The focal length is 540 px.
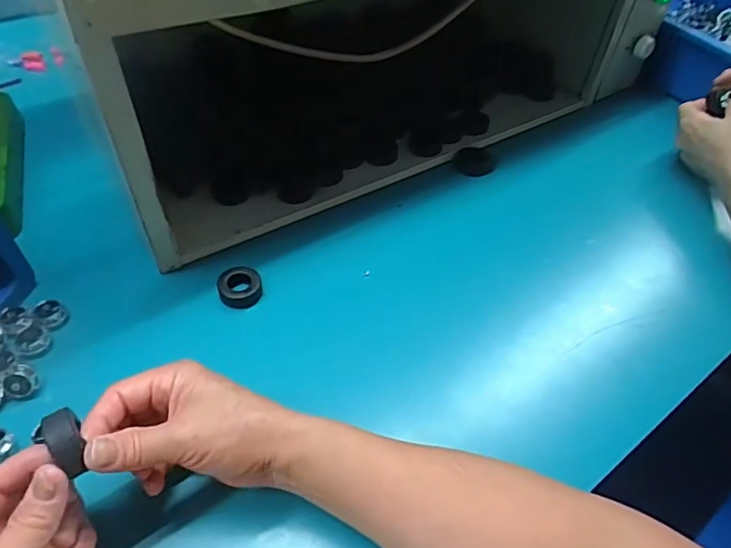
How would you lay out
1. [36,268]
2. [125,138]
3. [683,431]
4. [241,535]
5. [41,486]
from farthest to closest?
[683,431] > [36,268] > [125,138] > [241,535] > [41,486]

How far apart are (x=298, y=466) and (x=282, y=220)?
30.3 centimetres

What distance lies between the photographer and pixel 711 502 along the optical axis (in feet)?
2.67

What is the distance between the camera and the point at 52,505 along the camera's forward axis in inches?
10.91

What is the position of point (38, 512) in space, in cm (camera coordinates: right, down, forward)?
(-16.6, 12.1, 27.3)

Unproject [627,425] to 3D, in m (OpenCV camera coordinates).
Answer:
(0.209, 0.120, 0.427)

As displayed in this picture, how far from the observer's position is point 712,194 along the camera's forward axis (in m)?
0.64

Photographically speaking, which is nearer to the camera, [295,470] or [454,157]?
[295,470]

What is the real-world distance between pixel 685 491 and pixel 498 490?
736mm

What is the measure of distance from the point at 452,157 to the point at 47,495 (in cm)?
54.3

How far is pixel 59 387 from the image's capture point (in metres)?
0.42

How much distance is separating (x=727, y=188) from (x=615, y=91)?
325 millimetres

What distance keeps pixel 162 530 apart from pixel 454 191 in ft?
1.52

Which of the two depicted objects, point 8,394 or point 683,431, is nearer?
point 8,394

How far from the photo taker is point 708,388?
73.9cm

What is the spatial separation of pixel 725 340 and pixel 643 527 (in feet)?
0.97

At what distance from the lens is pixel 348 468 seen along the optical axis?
12.51 inches

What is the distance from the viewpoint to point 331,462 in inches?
12.54

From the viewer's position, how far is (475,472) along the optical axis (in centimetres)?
31.0

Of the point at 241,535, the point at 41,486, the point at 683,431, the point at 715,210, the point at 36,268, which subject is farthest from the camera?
the point at 683,431

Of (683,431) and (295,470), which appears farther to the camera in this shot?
(683,431)

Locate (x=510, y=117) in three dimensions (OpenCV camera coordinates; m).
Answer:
(0.209, -0.226, 0.774)

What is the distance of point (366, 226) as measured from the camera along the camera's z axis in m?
0.57
